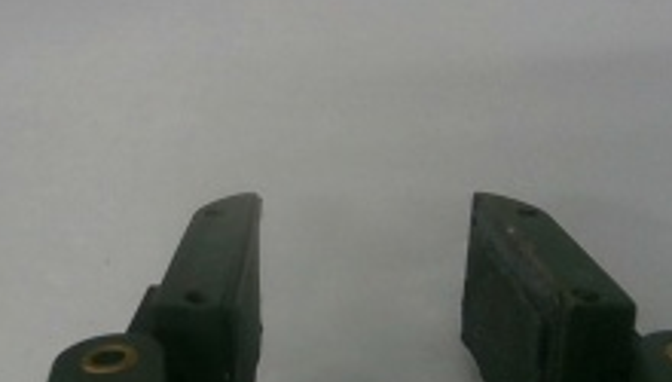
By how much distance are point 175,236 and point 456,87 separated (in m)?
0.07

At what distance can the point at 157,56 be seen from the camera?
18.4 cm

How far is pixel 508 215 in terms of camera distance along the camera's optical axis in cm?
8.9

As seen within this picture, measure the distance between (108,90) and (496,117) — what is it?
0.352 ft

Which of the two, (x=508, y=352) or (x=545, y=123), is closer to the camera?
(x=508, y=352)

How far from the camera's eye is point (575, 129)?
0.435 ft

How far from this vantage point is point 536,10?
0.496 feet

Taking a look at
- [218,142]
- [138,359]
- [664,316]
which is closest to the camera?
[138,359]

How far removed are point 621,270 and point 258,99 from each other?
0.09 m

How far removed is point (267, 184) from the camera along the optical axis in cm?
14.9

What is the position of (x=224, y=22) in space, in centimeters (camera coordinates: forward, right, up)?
(18.3, -3.1, 4.6)

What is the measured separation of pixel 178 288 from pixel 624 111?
97 mm

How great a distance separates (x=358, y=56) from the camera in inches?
6.31

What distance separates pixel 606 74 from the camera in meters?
0.14

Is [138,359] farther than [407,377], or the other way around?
[407,377]

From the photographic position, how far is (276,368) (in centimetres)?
12.5

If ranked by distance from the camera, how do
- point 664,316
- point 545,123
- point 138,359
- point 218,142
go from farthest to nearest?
point 218,142 → point 545,123 → point 664,316 → point 138,359

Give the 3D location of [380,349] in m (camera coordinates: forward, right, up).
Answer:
(0.121, 0.008, -0.029)

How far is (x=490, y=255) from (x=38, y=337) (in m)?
0.11

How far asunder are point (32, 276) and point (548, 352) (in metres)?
0.13

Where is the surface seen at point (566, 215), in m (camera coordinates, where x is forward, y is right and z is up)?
(0.124, 0.042, -0.005)

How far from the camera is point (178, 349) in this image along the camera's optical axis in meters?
0.07
